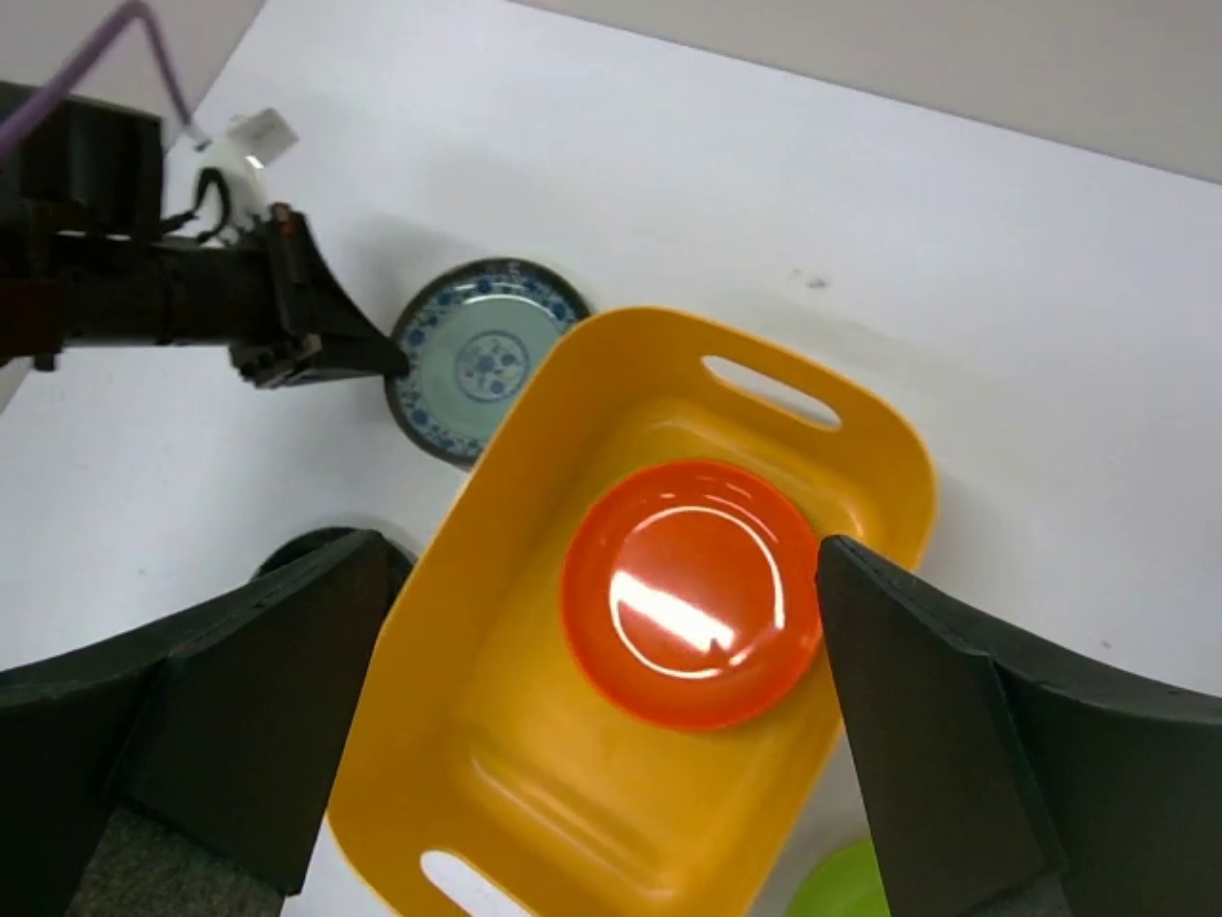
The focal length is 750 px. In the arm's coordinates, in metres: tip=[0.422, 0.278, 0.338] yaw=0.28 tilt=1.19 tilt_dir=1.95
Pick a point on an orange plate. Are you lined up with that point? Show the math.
Orange plate: at (690, 606)
Going straight down, the gripper lands at: (743, 639)
Error right in the image ≈ -0.029 m
Error up in the image ≈ 0.019 m
Image right, in the arm's axes = (cos(yaw), sin(yaw)) = (cos(0.28), sin(0.28)) = (0.961, 0.276)
Image up, in the arm's axes = (-sin(yaw), cos(yaw)) = (-0.276, 0.961)
Move = error right × image right + error up × image up = -0.029 × (0.961, 0.276) + 0.019 × (-0.276, 0.961) = (-0.033, 0.010) m
Goal = tip + move = (0.422, 0.278) + (-0.033, 0.010) = (0.389, 0.288) m
Length of the move = √((-0.033)² + 0.010²) = 0.034 m
Lined up (within 0.02 m)? 0.034 ≥ 0.02, so no
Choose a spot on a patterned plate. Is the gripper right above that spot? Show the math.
Patterned plate: at (485, 323)
Going straight down, the gripper lands at: (743, 639)
Error right in the image ≈ -0.173 m
Error up in the image ≈ 0.220 m
Image right, in the arm's axes = (cos(yaw), sin(yaw)) = (cos(0.28), sin(0.28)) = (0.961, 0.276)
Image up, in the arm's axes = (-sin(yaw), cos(yaw)) = (-0.276, 0.961)
Move = error right × image right + error up × image up = -0.173 × (0.961, 0.276) + 0.220 × (-0.276, 0.961) = (-0.227, 0.164) m
Goal = tip + move = (0.422, 0.278) + (-0.227, 0.164) = (0.195, 0.442) m
Length of the move = √((-0.227)² + 0.164²) = 0.280 m
Lined up (within 0.02 m)? 0.280 ≥ 0.02, so no
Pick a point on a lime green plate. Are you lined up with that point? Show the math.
Lime green plate: at (842, 887)
Going straight down, the gripper lands at: (743, 639)
Error right in the image ≈ 0.045 m
Error up in the image ≈ -0.126 m
Image right, in the arm's axes = (cos(yaw), sin(yaw)) = (cos(0.28), sin(0.28)) = (0.961, 0.276)
Image up, in the arm's axes = (-sin(yaw), cos(yaw)) = (-0.276, 0.961)
Move = error right × image right + error up × image up = 0.045 × (0.961, 0.276) + (-0.126) × (-0.276, 0.961) = (0.078, -0.109) m
Goal = tip + move = (0.422, 0.278) + (0.078, -0.109) = (0.500, 0.169) m
Length of the move = √(0.078² + (-0.109)²) = 0.134 m
Lined up (within 0.02 m)? 0.134 ≥ 0.02, so no
